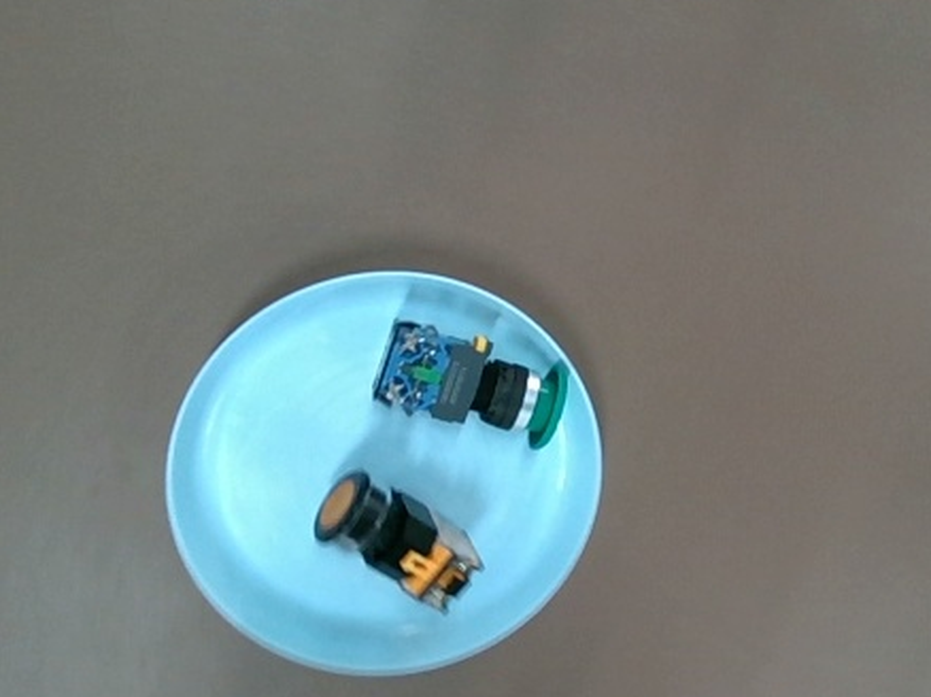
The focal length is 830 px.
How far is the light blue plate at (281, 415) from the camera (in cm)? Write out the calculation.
True size ≈ 18.5 cm
Edges: (168, 473), (600, 473)
Size in pixels = 600 − 168 = 432 px
Distance = focal length × true size / size in pixels = 830 × 18.5 / 432 = 35.5 cm
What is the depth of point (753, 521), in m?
0.44
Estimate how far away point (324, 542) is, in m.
0.34
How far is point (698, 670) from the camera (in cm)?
45.3
